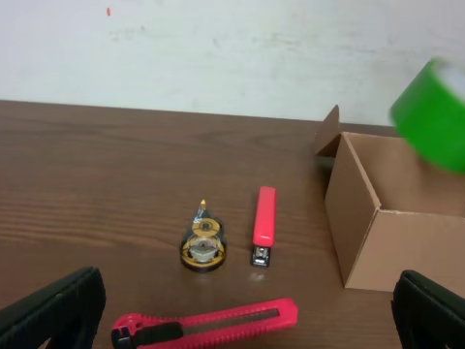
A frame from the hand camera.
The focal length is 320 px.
- the box at (461, 228) left or right of hand: Right
- TCP advance needed to reach the box at (461, 228): 0.130 metres
